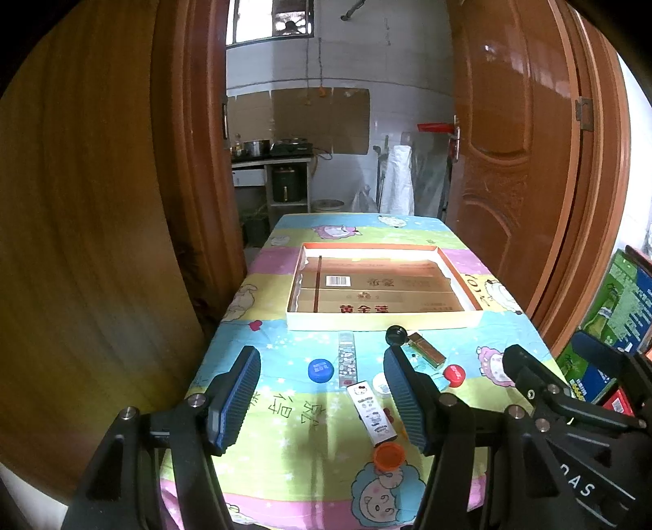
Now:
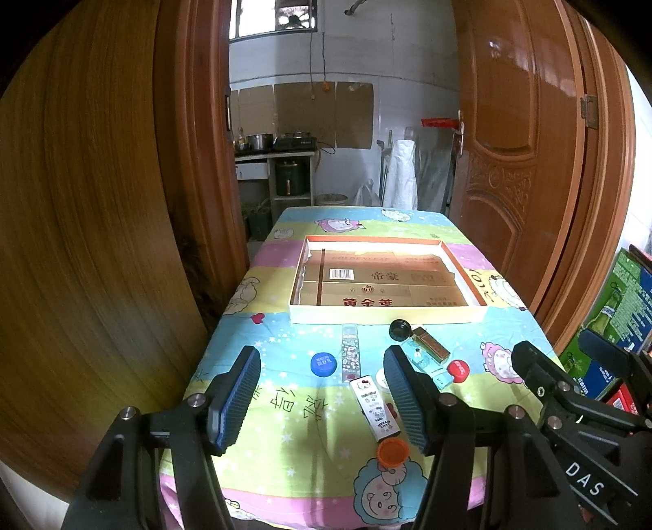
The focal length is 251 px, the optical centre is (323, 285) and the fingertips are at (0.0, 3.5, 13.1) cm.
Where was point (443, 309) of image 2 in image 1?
[438, 314]
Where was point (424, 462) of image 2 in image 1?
[422, 465]
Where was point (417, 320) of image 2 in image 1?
[413, 326]
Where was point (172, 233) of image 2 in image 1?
[169, 239]
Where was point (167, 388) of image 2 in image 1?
[165, 395]
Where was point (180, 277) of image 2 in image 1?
[178, 283]
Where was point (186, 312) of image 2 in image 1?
[184, 319]
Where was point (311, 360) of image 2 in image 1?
[308, 366]
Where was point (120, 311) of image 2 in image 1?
[118, 316]
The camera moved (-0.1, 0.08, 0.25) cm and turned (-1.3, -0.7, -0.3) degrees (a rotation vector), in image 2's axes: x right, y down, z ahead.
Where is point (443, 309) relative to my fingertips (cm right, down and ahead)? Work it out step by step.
Same point in image 1: (438, 314)
Lens distortion: small
With the camera's turn undone = (438, 314) rotated by (1.3, 0.7, 0.3) degrees = (441, 309)
Disparity in x = 441 - 443 = -2 px, too small to triangulate
Depth by eye ≈ 32.1 cm
Right of the camera ≈ 16.7 cm
Down from the camera ≈ 3.3 cm
Offset = (right, down, depth) - fingertips = (16.7, 3.3, 32.1) - (0.0, 3.5, 13.1) = (16.7, -0.2, 19.0) cm
If I closed now, would that point be between the fingertips? no
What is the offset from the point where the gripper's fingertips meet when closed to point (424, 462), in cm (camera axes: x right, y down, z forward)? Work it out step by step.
Same point in image 1: (422, 465)
Lens distortion: too large to triangulate
Depth by eye ≈ 18.2 cm
Right of the camera ≈ 9.8 cm
Down from the camera ≈ 17.1 cm
Offset = (right, down, depth) - fingertips = (9.8, 17.1, 18.2) - (0.0, 3.5, 13.1) = (9.8, 13.6, 5.1) cm
If I closed now, would that point be between the fingertips? no
